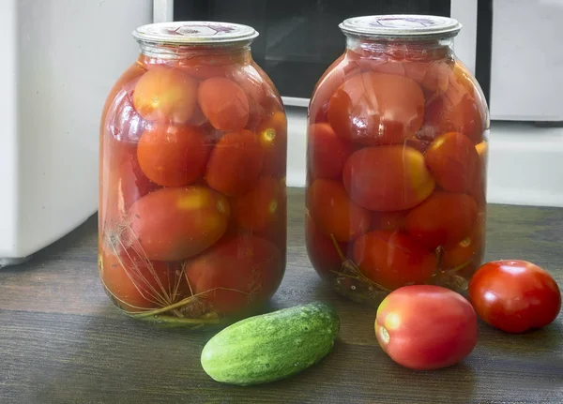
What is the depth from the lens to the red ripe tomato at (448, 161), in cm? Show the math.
Edge pixels: (451, 132), (451, 191)
True size parallel to the image plane ≈ 5.4 cm
Apparent size = 191 − 132 = 59 px
Focal length ≈ 810 px
Distance = focal length × true size / apparent size = 810 × 5.4 / 59 = 74.1 cm
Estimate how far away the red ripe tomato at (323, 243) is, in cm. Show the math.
Edge pixels: (306, 209), (337, 271)
True size parallel to the image plane ≈ 6.9 cm
Apparent size = √((337 − 306)² + (271 − 209)²) = 69 px
Distance = focal length × true size / apparent size = 810 × 6.9 / 69 = 81.0 cm
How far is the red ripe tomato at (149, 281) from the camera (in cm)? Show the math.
Edge pixels: (98, 259), (188, 293)
True size parallel to the image plane ≈ 8.5 cm
Apparent size = √((188 − 98)² + (293 − 259)²) = 96 px
Distance = focal length × true size / apparent size = 810 × 8.5 / 96 = 71.7 cm
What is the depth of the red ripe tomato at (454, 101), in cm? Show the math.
Edge pixels: (456, 60), (456, 131)
True size parallel to the image plane ≈ 6.5 cm
Apparent size = 131 − 60 = 71 px
Distance = focal length × true size / apparent size = 810 × 6.5 / 71 = 74.2 cm
